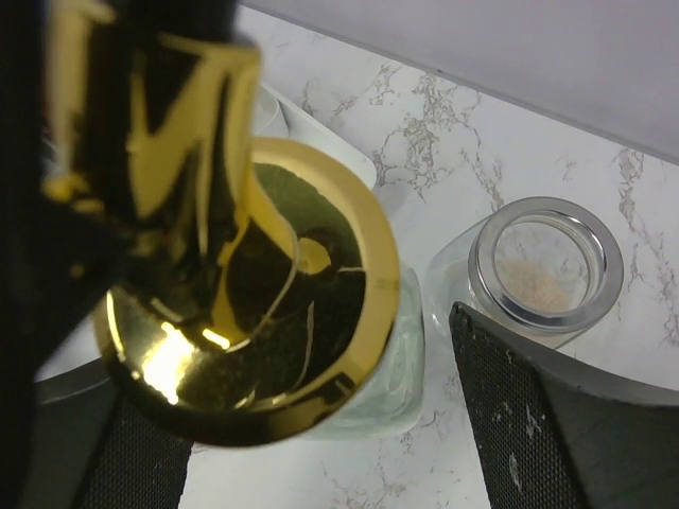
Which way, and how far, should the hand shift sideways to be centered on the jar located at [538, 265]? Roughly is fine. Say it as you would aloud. fifteen centimetres to the right
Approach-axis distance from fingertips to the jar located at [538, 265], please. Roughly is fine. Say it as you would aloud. eleven centimetres
